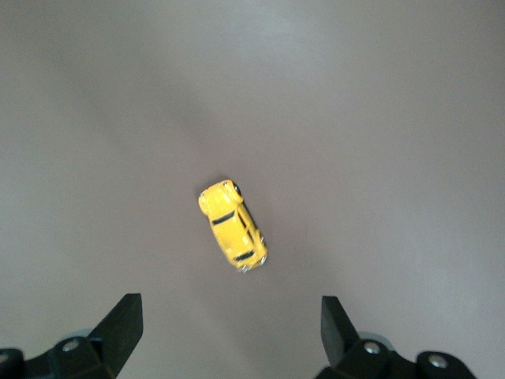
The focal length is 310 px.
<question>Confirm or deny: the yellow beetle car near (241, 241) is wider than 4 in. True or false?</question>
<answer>false</answer>
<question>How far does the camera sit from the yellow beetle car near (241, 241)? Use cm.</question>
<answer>~33.8 cm</answer>
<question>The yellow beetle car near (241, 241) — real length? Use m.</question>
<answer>~0.108 m</answer>
